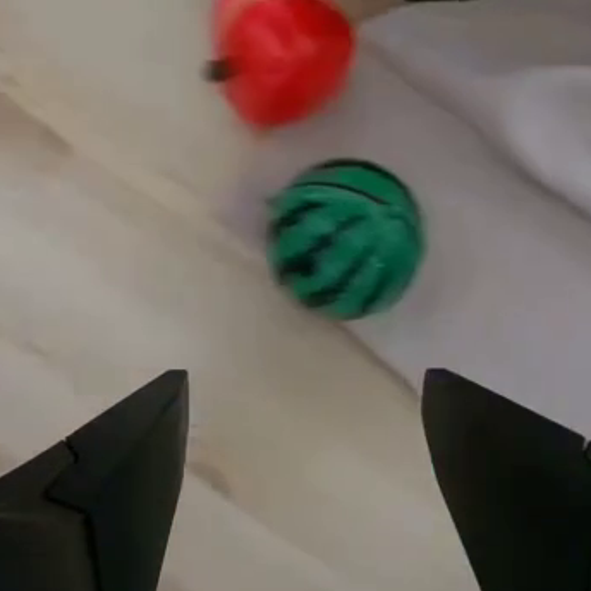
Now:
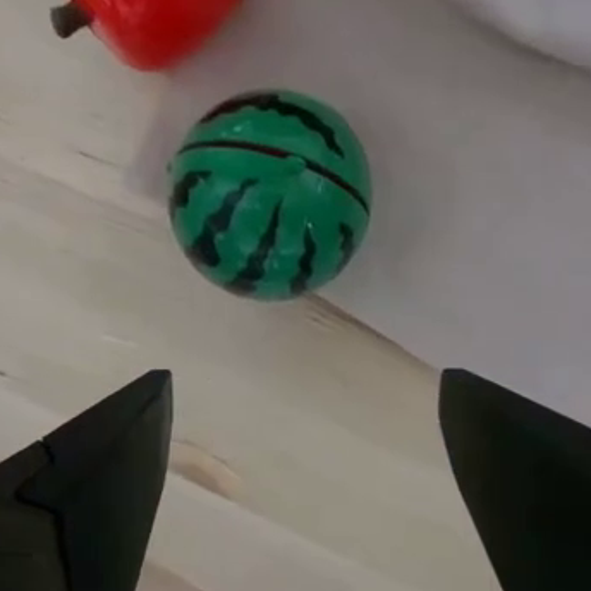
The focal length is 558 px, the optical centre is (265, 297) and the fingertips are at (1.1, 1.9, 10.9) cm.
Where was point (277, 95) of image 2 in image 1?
[371, 164]
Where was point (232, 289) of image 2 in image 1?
[305, 301]
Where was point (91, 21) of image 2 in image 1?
[234, 76]
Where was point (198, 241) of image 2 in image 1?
[300, 253]
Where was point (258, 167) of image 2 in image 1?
[366, 208]
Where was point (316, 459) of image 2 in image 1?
[316, 471]
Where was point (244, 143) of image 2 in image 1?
[356, 189]
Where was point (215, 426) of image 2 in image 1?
[223, 430]
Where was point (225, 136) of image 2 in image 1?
[341, 181]
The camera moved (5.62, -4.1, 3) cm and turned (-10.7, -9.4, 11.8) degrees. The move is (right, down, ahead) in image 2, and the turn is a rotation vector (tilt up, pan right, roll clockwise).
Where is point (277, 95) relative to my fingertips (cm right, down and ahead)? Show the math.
Match in image 1: (371, 164)
Lens distortion: small
Without the rotation = (371, 164) rotated by (10.7, 9.4, -11.8) degrees = (436, 7)
Shift in x = 436 - 277 = 159 px
Pixels from centre = 436 - 265 = 171 px
Depth = (focal length * move right - pixels from centre * move ahead) / shift = (558 * 5.62 - 171 * 3) / 159 = (3135.96 - 513) / 159 = 2622.96 / 159 = 16.5 cm
Right of the camera = (x - centre x) * depth / focal length = (277 - 265) * 16.5 / 558 = 0.4 cm
Down from the camera = (y - centre y) * depth / focal length = (95 - 297) * 16.5 / 558 = -6.0 cm
From the fingertips = (right, down, depth) - fingertips = (0.4, -6.0, 16.5) - (1.1, 1.9, 10.9) = (-0.7, -7.9, 5.6) cm
Between the fingers? no
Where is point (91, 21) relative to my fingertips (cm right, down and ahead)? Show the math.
Match in image 1: (234, 76)
Lens distortion: small
Without the rotation = (234, 76) rotated by (10.7, 9.4, -11.8) degrees = (266, -52)
Shift in x = 266 - 91 = 175 px
Pixels from centre = 266 - 265 = 1 px
Depth = (focal length * move right - pixels from centre * move ahead) / shift = (558 * 5.62 - 1 * 3) / 175 = (3135.96 - 3) / 175 = 3132.96 / 175 = 17.9 cm
Right of the camera = (x - centre x) * depth / focal length = (91 - 265) * 17.9 / 558 = -5.6 cm
Down from the camera = (y - centre y) * depth / focal length = (21 - 297) * 17.9 / 558 = -8.9 cm
From the fingertips = (right, down, depth) - fingertips = (-5.6, -8.9, 17.9) - (1.1, 1.9, 10.9) = (-6.7, -10.8, 7.0) cm
Between the fingers? no
